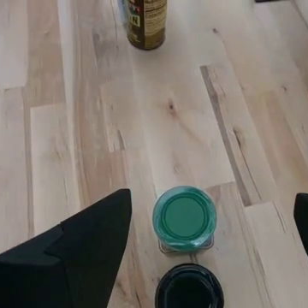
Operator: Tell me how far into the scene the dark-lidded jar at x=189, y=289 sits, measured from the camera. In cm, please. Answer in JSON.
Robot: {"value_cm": 17.6}
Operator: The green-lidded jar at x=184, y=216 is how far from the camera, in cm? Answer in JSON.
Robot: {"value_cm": 19.2}
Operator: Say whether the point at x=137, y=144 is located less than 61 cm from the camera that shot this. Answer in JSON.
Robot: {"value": true}
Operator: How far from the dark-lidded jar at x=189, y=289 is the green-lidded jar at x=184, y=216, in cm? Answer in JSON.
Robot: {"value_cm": 4.7}
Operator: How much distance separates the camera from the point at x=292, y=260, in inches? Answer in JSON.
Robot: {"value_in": 10.6}
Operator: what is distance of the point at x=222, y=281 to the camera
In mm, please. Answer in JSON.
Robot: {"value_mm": 268}
